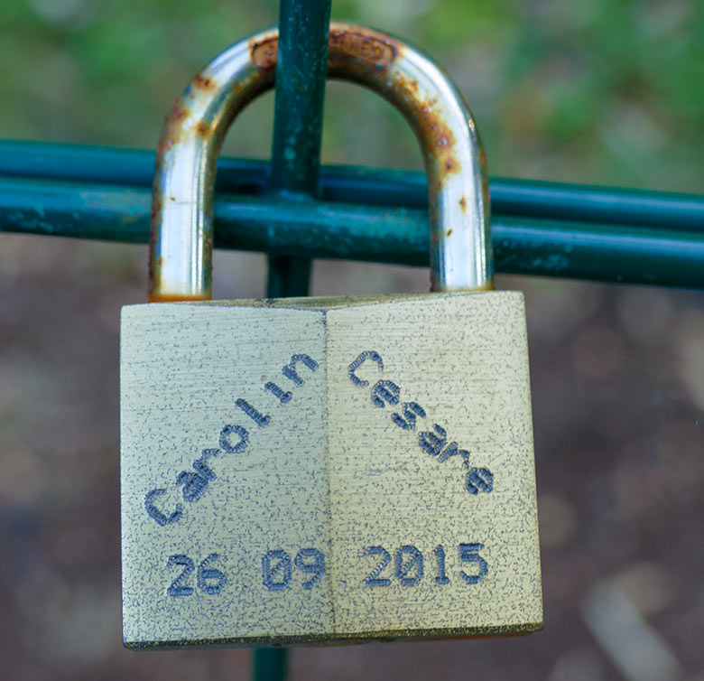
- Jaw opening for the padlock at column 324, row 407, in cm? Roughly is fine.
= 4
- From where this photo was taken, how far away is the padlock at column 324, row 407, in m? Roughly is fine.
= 0.11
